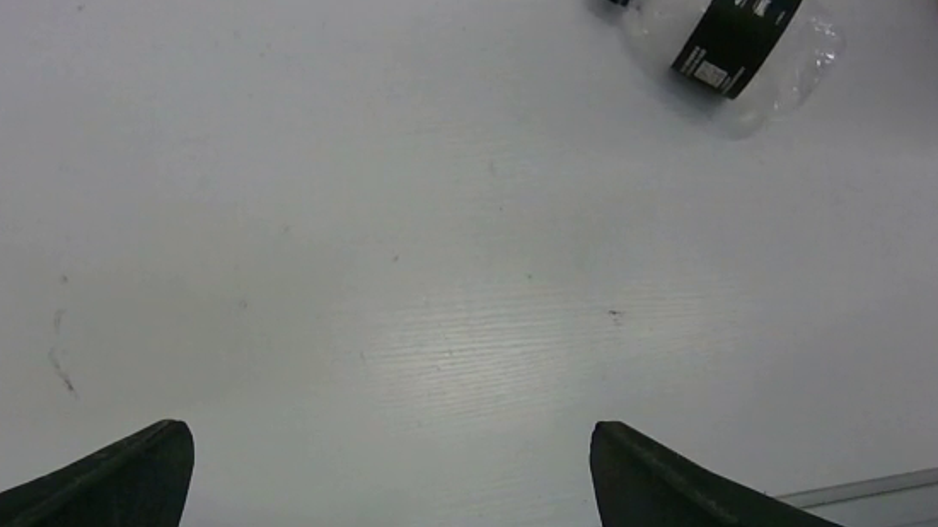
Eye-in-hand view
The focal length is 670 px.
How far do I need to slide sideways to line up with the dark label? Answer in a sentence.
The horizontal offset in the image from the tool tip to the dark label is 18.5 centimetres right.

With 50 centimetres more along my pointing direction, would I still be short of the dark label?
no

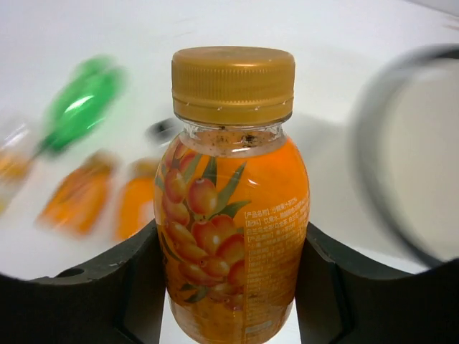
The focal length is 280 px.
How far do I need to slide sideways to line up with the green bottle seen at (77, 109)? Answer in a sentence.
The horizontal offset in the image from the tool tip to the green bottle seen at (77, 109) is 23.1 centimetres left.

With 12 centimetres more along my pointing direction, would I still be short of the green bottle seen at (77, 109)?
yes

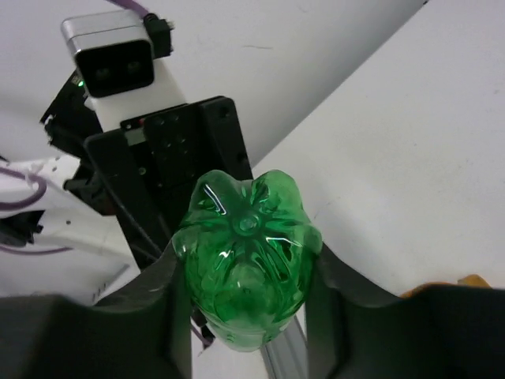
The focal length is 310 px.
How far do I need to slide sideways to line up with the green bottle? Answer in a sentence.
The horizontal offset in the image from the tool tip to the green bottle is 0.1 centimetres left.

